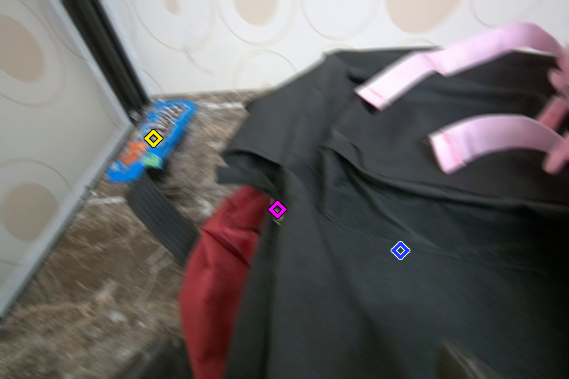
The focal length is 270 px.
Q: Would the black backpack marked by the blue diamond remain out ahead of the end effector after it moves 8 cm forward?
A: no
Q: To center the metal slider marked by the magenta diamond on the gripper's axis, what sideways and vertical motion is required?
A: 1.6 cm left, 1.4 cm up
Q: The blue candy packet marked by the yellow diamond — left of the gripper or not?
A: yes
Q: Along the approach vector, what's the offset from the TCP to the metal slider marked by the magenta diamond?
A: approx. 7.1 cm
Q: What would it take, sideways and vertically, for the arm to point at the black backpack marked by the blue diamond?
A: 5.1 cm right, 0.1 cm up
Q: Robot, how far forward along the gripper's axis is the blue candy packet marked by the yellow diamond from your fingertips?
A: approx. 22.9 cm
